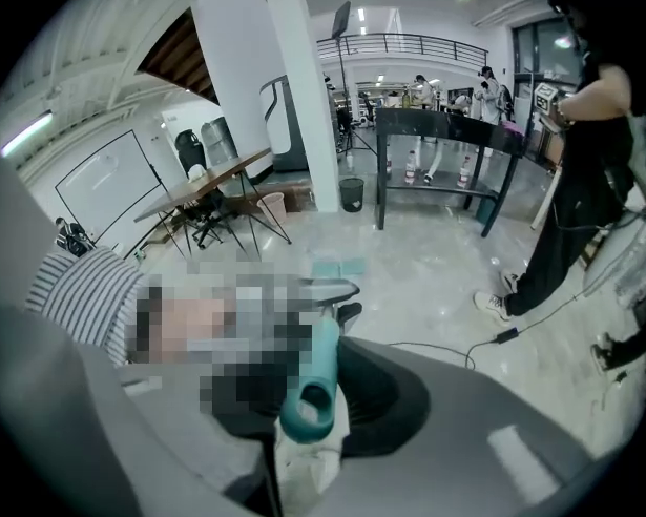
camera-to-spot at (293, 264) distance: 113.7 centimetres
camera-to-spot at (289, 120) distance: 128.4 centimetres
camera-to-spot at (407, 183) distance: 101.8 centimetres
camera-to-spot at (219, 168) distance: 70.5 centimetres
